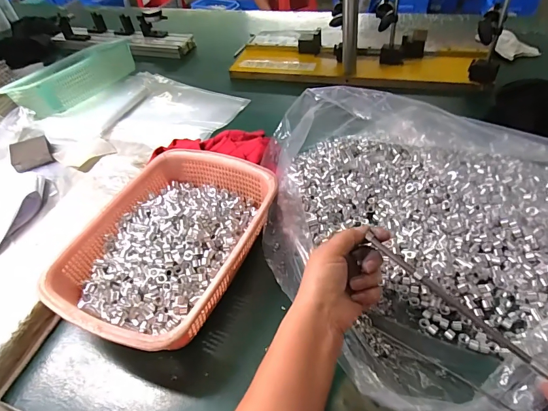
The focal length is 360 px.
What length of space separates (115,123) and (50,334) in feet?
1.593

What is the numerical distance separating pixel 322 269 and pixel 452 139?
379 mm

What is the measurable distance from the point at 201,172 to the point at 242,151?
0.079m

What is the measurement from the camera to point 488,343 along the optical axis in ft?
1.296

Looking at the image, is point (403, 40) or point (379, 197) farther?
point (403, 40)

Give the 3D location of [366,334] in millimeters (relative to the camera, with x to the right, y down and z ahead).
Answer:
(106, 148, 417)

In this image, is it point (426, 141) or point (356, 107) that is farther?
point (426, 141)

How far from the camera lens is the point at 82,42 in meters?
1.100

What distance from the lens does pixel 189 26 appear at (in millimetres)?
1112

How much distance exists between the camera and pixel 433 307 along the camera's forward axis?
42.8 centimetres

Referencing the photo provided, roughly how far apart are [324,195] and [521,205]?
0.864 feet

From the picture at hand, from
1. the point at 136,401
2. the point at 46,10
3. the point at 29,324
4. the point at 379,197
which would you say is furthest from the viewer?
the point at 46,10

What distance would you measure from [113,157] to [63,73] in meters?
0.265

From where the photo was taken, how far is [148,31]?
41.41 inches

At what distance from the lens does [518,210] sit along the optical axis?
47.9 centimetres

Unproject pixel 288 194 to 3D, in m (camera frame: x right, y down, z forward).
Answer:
(0.023, -0.017, 0.571)

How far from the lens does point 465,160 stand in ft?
1.783

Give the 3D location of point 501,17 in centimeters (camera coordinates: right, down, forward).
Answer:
(40.7, -33.5, 64.8)

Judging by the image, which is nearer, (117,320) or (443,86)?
(117,320)

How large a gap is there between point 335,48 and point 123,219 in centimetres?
62.2

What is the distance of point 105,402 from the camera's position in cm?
39.7

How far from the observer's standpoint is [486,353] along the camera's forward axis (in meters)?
0.388

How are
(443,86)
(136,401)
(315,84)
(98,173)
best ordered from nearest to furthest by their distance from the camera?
(136,401) → (98,173) → (443,86) → (315,84)
